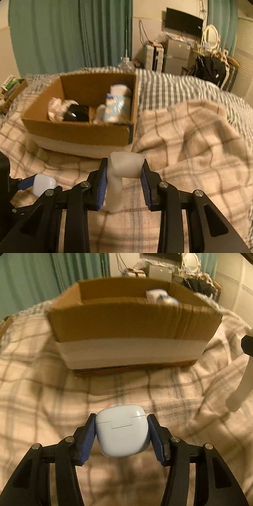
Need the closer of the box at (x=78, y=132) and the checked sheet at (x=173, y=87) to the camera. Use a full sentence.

Between the box at (x=78, y=132) and the checked sheet at (x=173, y=87), the lens is nearest to the box.

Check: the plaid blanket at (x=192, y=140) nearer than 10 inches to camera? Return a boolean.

True

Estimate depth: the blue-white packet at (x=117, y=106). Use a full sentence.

Measured from the camera, the blue-white packet at (x=117, y=106) is 9.3 inches away.

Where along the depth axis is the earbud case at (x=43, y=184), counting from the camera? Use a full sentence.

From the lens, the earbud case at (x=43, y=184) is about 6.0 inches away.

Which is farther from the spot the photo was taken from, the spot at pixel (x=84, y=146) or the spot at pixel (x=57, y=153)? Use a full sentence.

Between the spot at pixel (x=84, y=146) and the spot at pixel (x=57, y=153), the object deeper in the scene is the spot at pixel (x=57, y=153).

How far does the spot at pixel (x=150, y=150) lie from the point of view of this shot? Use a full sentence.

The distance from the camera to the spot at pixel (x=150, y=150) is 9.0 inches.

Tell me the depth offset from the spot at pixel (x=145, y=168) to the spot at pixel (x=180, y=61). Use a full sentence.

The depth of the spot at pixel (x=180, y=61) minus the depth of the spot at pixel (x=145, y=168) comes out to 59.6 inches.

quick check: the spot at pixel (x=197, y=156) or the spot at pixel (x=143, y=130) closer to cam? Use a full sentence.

Between the spot at pixel (x=197, y=156) and the spot at pixel (x=143, y=130), the one that comes first in depth is the spot at pixel (x=197, y=156).

